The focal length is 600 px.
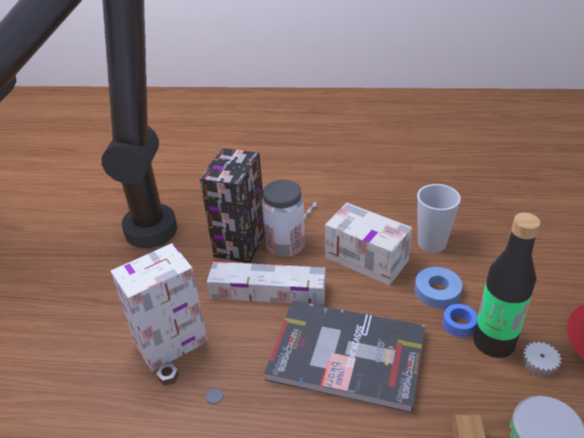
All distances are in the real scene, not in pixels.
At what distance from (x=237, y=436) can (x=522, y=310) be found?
410 millimetres

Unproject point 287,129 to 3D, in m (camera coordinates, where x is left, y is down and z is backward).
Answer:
(0.009, -0.203, -1.355)

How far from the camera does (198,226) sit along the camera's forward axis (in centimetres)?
110.5

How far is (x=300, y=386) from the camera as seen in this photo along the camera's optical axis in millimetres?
828

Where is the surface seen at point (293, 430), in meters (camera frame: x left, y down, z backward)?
(-0.001, 0.276, -0.779)

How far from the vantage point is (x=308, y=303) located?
943mm

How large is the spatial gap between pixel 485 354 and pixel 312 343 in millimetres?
249

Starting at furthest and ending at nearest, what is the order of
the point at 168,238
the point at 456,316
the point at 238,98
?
1. the point at 238,98
2. the point at 168,238
3. the point at 456,316

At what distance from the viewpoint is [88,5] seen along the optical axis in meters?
1.42

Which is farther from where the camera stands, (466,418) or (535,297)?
(535,297)

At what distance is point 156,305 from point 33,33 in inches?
15.50

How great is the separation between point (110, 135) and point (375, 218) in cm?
70.1

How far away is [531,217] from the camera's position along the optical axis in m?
0.73

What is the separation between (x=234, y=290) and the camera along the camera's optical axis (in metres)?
0.94

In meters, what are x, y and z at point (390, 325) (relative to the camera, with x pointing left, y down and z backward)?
(-0.147, 0.159, -0.885)

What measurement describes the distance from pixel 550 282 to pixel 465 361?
0.740 ft

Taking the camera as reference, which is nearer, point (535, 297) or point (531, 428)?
point (531, 428)

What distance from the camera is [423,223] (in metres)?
0.99

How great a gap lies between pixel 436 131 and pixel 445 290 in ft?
1.66

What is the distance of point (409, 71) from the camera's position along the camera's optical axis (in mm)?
1454

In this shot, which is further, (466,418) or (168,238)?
(168,238)

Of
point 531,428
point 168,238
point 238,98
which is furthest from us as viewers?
point 238,98

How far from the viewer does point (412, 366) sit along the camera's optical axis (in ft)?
2.71
